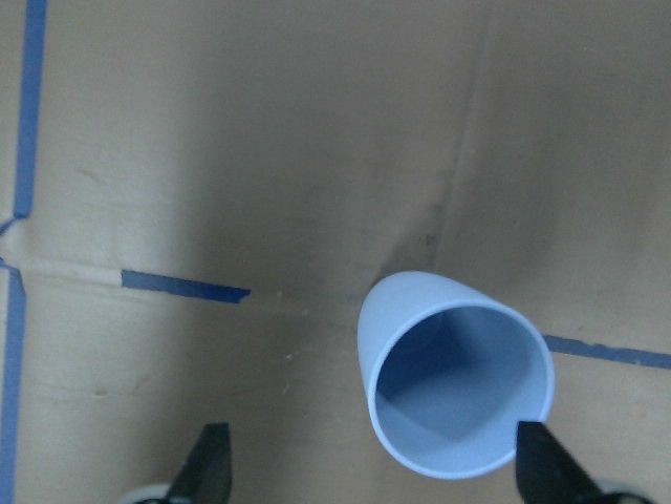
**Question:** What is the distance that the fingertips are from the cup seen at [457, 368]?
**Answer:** 12.6 cm

